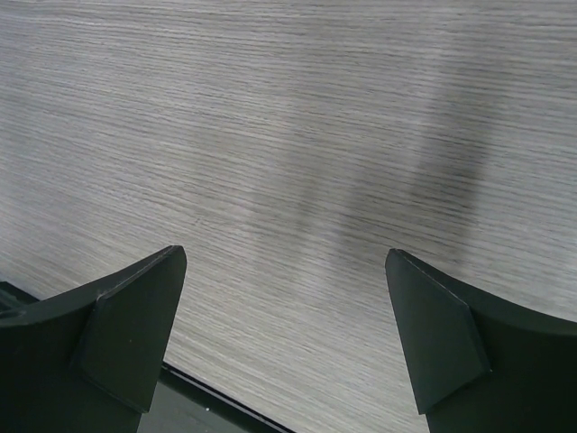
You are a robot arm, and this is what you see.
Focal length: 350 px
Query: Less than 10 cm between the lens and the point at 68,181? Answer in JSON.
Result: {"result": false}
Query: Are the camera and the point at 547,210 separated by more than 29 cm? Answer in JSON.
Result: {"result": false}
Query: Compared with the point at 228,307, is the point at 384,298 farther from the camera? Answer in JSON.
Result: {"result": false}
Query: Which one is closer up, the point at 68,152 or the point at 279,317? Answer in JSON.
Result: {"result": "point at 279,317"}
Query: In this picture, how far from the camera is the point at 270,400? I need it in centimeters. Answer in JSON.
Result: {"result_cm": 22.8}
